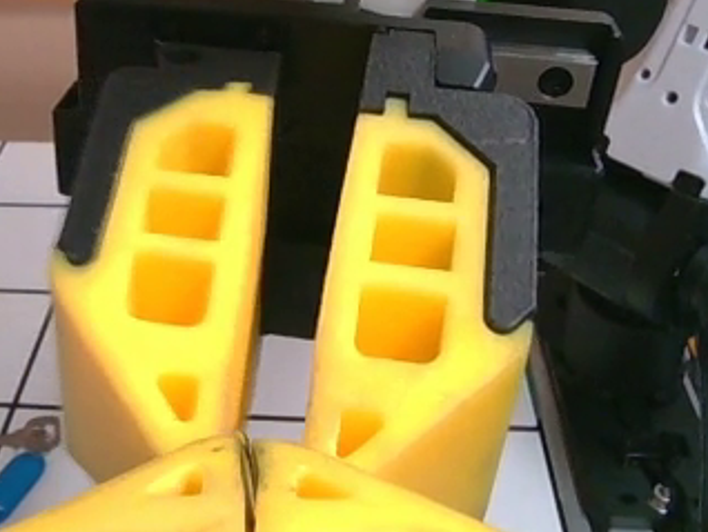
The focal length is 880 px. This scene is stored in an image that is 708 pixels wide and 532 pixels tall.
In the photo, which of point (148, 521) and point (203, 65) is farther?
point (203, 65)

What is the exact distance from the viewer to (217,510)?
0.08m

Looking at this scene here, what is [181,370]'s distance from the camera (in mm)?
104

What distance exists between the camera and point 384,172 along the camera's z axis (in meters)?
0.13

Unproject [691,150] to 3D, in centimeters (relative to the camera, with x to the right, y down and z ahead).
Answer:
(15.3, -5.4, 42.5)

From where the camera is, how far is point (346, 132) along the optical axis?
154mm

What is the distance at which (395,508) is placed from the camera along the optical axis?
0.259 feet

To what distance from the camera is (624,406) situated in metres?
0.51

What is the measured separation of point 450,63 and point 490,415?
0.188ft

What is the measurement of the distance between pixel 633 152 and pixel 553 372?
0.496ft

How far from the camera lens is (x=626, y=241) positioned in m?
0.45

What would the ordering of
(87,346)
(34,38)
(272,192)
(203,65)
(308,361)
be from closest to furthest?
(87,346), (203,65), (272,192), (308,361), (34,38)

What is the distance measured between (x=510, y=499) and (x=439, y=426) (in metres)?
0.39

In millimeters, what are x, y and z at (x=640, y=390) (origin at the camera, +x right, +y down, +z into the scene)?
(150, 64, 503)

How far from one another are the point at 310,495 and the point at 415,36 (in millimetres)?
84

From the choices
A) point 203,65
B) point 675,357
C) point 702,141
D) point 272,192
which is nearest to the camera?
point 203,65

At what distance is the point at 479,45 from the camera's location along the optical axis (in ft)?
0.47

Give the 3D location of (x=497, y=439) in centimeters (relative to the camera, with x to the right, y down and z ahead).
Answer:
(1.7, 2.1, 11.3)

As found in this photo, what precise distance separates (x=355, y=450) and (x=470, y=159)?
0.04 m

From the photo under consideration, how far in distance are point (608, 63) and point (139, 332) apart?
98 millimetres

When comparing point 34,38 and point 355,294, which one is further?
point 34,38

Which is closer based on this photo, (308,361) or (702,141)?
(702,141)

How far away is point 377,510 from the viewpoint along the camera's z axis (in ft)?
0.26
